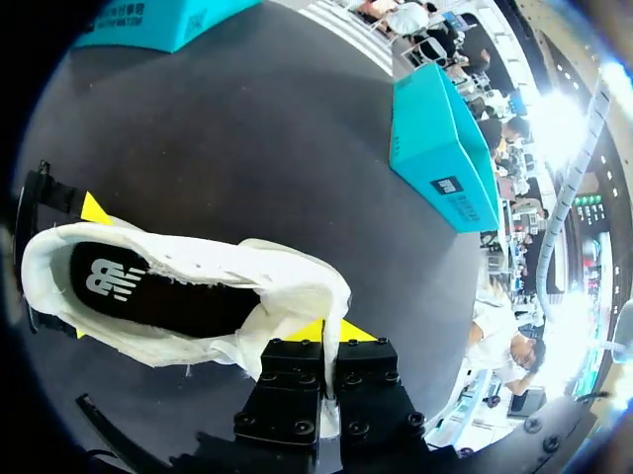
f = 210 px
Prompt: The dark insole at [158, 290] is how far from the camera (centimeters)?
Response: 14.2 centimeters

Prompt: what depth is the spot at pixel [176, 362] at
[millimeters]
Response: 120 millimeters

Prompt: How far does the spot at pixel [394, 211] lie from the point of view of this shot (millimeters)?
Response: 346 millimeters

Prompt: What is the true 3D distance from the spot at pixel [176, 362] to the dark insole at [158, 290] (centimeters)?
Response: 6.9 centimeters

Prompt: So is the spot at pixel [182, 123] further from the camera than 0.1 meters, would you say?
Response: Yes

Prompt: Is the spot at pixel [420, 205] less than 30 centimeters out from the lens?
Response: No

